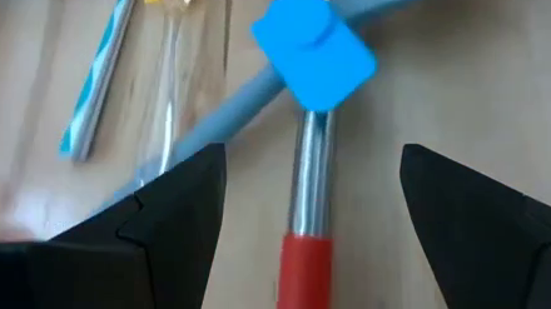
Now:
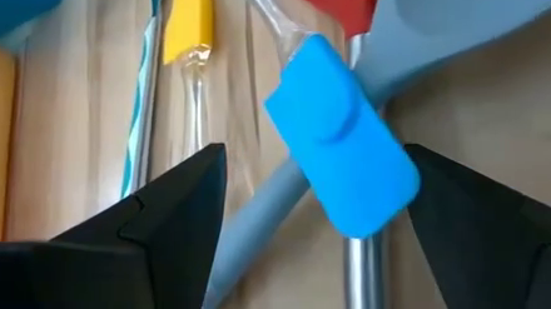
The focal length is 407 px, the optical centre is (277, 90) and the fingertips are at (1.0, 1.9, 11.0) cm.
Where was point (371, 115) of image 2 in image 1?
[344, 29]
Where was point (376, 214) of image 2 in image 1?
[337, 92]
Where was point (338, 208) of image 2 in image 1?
[308, 90]
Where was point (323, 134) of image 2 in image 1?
[302, 44]
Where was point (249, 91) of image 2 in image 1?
[222, 35]
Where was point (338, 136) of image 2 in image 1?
[315, 46]
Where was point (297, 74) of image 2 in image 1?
[283, 5]
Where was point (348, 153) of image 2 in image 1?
[322, 56]
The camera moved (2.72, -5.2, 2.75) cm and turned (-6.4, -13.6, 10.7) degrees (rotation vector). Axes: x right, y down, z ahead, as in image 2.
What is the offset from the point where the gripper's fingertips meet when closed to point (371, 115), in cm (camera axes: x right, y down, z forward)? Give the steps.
In image 1: (344, 29)
Lens distortion: small
Corrected for the turn = (344, 29) rotated by (6.4, 13.6, -10.7) degrees = (433, -47)
Shift in y = -47 - 115 = -162 px
Pixels from centre = -47 - 90 = -137 px
Depth = (focal length * move down - pixels from centre * move ahead) / shift = (407 * (-5.2) - (-137) * 2.75) / (-162) = (-2116.4 - (-376.75)) / (-162) = -1739.65 / (-162) = 10.7 cm
Right of the camera = (x - centre x) * depth / focal length = (371 - 277) * 10.7 / 407 = 2.5 cm
Down from the camera = (y - centre y) * depth / focal length = (115 - 90) * 10.7 / 407 = 0.7 cm
Offset = (right, down, depth) - fingertips = (2.5, 0.7, 10.7) - (1.0, 1.9, 11.0) = (1.5, -1.2, -0.3) cm
Between the fingers? maybe
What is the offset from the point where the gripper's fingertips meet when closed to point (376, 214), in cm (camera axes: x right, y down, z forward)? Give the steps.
In image 1: (337, 92)
Lens distortion: small
Corrected for the turn = (337, 92) rotated by (6.4, 13.6, -10.7) degrees = (437, 23)
Shift in y = 23 - 214 = -191 px
Pixels from centre = 23 - 90 = -67 px
Depth = (focal length * move down - pixels from centre * move ahead) / shift = (407 * (-5.2) - (-67) * 2.75) / (-191) = (-2116.4 - (-184.25)) / (-191) = -1932.15 / (-191) = 10.1 cm
Right of the camera = (x - centre x) * depth / focal length = (376 - 277) * 10.1 / 407 = 2.5 cm
Down from the camera = (y - centre y) * depth / focal length = (214 - 90) * 10.1 / 407 = 3.1 cm
Offset = (right, down, depth) - fingertips = (2.5, 3.1, 10.1) - (1.0, 1.9, 11.0) = (1.5, 1.2, -0.9) cm
Between the fingers? yes
